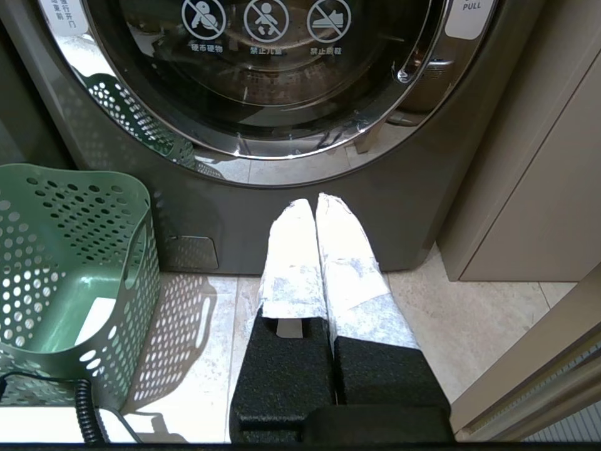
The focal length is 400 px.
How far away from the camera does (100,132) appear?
0.595 m

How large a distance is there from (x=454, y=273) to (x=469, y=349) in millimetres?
162

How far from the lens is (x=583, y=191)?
2.235ft

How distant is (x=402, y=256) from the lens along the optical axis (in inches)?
33.95

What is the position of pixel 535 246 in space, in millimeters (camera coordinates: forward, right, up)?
(810, 455, -40)

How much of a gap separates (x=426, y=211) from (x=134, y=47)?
540 mm

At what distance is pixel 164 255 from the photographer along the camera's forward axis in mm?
832

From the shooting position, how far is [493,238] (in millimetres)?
785

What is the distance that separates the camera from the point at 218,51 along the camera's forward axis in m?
0.499

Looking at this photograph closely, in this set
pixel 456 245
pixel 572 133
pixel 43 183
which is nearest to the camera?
pixel 572 133

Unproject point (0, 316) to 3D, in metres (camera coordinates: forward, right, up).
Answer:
(0.682, -0.524, -0.159)

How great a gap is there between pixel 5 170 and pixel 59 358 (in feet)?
1.227

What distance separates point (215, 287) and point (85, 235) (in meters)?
0.282

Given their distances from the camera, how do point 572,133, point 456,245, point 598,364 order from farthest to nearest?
point 456,245 > point 572,133 > point 598,364

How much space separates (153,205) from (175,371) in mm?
314

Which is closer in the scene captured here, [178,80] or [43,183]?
[178,80]

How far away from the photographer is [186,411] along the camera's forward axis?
71.1cm

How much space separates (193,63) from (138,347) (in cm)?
50.2

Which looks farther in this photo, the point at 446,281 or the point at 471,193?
the point at 446,281

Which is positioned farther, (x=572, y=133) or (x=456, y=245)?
(x=456, y=245)

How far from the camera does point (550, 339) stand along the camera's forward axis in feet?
1.335

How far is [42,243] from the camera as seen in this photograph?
771 mm

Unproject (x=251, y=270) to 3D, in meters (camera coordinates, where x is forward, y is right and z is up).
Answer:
(0.878, -0.107, -0.096)
